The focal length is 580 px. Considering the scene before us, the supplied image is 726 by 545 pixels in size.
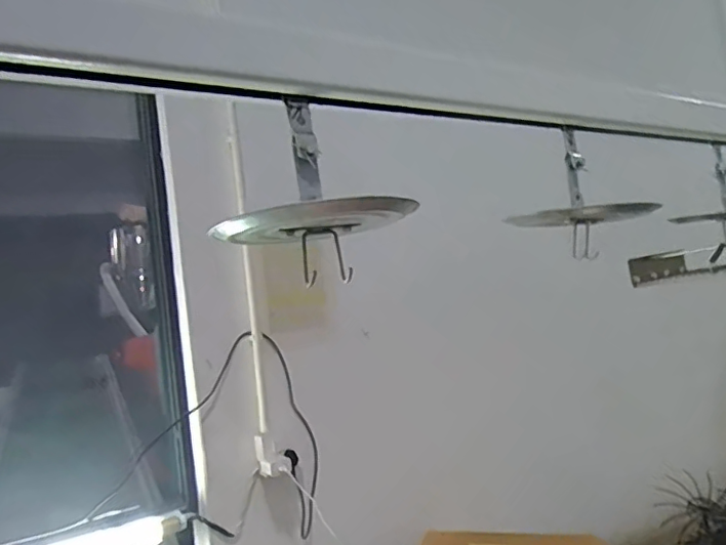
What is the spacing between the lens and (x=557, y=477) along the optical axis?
1447 millimetres

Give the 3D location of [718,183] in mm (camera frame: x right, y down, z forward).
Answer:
(681, -170, 1107)

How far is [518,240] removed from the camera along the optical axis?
129.8cm

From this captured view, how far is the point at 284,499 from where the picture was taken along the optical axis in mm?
1194

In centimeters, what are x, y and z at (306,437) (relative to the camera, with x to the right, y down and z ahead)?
(-12.1, 35.2, 122.9)

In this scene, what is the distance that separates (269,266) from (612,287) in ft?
2.588

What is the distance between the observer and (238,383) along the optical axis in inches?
47.76

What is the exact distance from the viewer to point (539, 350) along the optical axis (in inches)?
54.69

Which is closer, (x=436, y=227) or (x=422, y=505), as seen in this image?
(x=436, y=227)

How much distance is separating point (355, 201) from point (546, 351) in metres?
1.008

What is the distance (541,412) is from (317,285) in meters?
0.647

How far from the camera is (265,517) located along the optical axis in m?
1.191

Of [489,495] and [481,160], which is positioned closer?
[481,160]

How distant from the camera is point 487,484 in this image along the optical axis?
1.410 metres

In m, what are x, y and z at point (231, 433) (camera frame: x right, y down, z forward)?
(-0.269, 0.329, 1.178)

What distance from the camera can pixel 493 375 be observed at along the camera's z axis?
1.386 meters

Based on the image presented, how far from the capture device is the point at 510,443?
4.630 feet

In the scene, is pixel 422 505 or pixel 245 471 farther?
pixel 422 505

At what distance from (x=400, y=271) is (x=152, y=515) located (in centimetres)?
69.1

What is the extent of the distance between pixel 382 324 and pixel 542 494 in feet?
2.052

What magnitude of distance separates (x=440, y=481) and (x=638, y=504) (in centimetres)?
65.7
